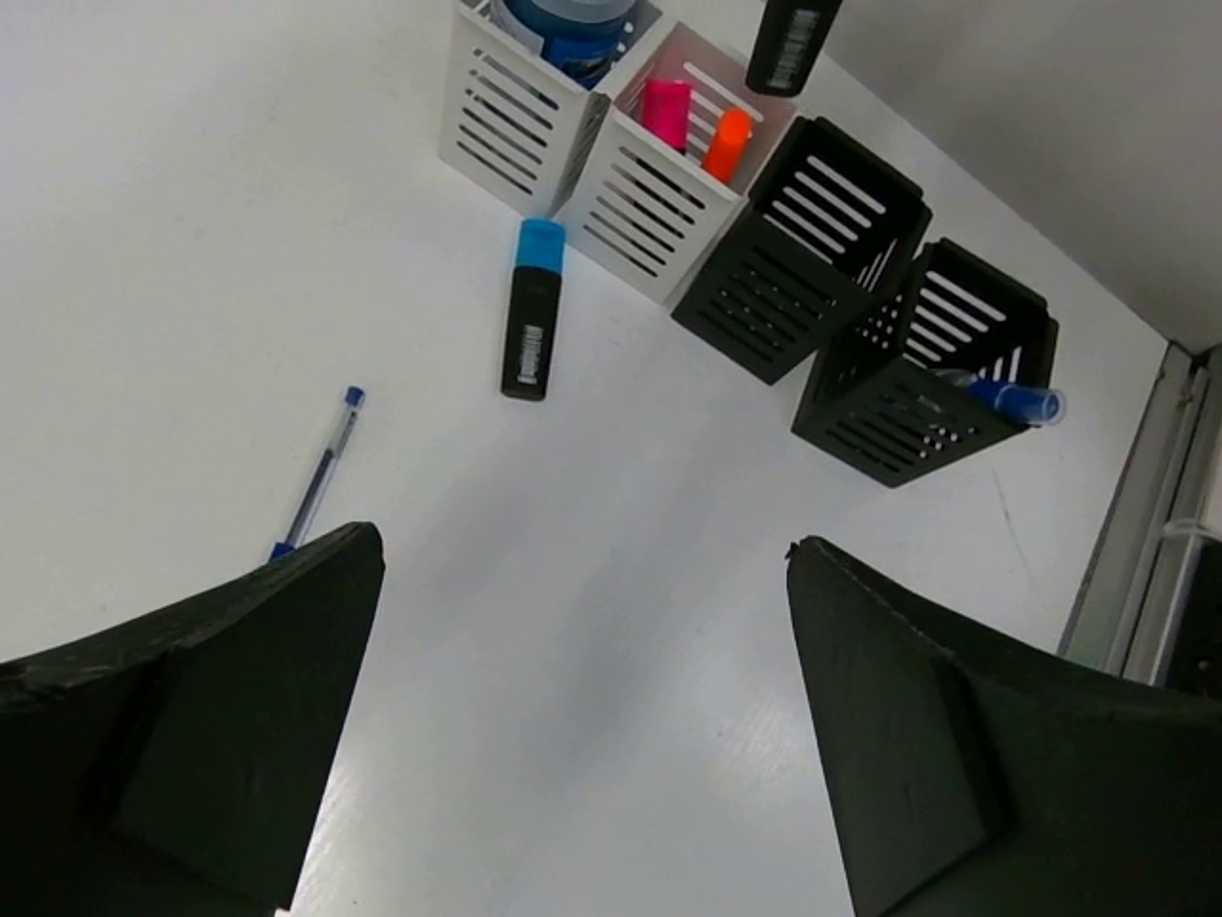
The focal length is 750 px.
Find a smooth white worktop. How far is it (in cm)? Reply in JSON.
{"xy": [249, 211], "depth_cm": 38.8}
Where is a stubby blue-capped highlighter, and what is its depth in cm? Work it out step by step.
Location: (531, 304)
Opposite edges: (508, 307), (557, 312)
Size in the image = sqrt((557 - 508)**2 + (312 - 307)**2) = 49 px
Physical size ~ 2.7 cm
Distance = focal length * physical size / size in the image = 750 * 2.7 / 49 = 41.3 cm
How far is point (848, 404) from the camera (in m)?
0.40
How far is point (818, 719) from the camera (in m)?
0.13
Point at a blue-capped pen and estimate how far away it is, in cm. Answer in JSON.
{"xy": [1007, 400], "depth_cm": 35.5}
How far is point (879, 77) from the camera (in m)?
0.60
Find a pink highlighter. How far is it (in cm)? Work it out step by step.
Location: (665, 107)
Opposite edges: (640, 111), (687, 117)
Size in the image = sqrt((687 - 640)**2 + (117 - 111)**2) = 47 px
Physical size ~ 2.6 cm
Distance = focal length * physical size / size in the image = 750 * 2.6 / 47 = 41.5 cm
